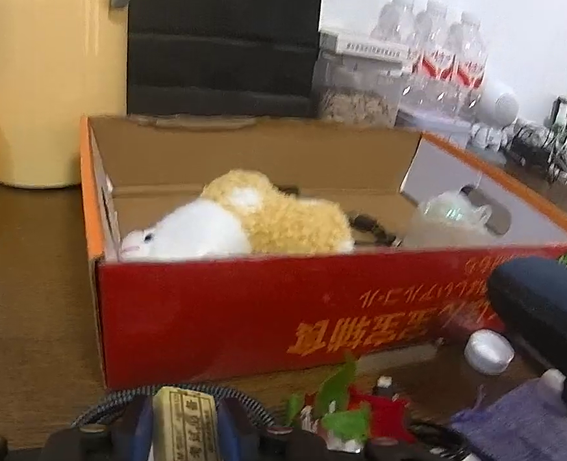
How far off is the spot at pixel <252, 445> from the spot at pixel <43, 13>? Report lengths in centimetres. A rough figure will do.
Approx. 37 cm.
Tell me the distance between the spot at pixel <327, 237> and the spot at pixel <254, 387>. Report lengths in centimetres. A rough figure will do.
Approx. 10 cm.
Let me know the depth of the spot at pixel <76, 97>. Report lengths in centimetres. A rough figure will do.
Approx. 37 cm.
Which object, the spot at pixel <254, 387> or the spot at pixel <252, 445>, has more distance to the camera?
The spot at pixel <254, 387>.
Report the depth value at the spot at pixel <519, 3>. Report lengths in centimetres. A rough figure will do.
Approx. 72 cm.
How far from the camera would you say the spot at pixel <313, 346> is? Report lengths in centimetres. A rough figure will do.
Approx. 23 cm.
How distant is the spot at pixel <313, 346> from the spot at pixel <519, 3>? Report lengths in centimetres. A rough figure will do.
Approx. 79 cm.
